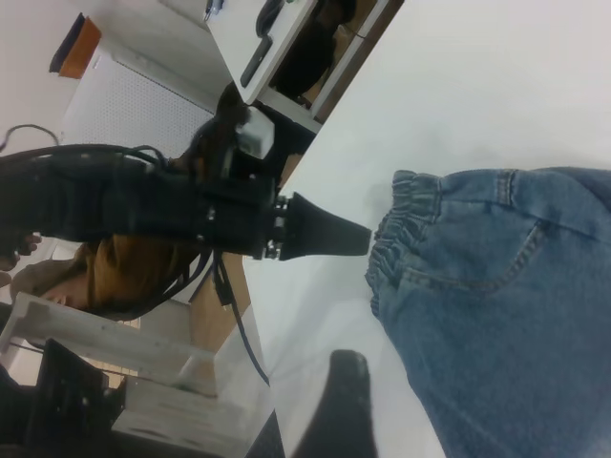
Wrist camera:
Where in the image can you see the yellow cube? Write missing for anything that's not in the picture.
missing
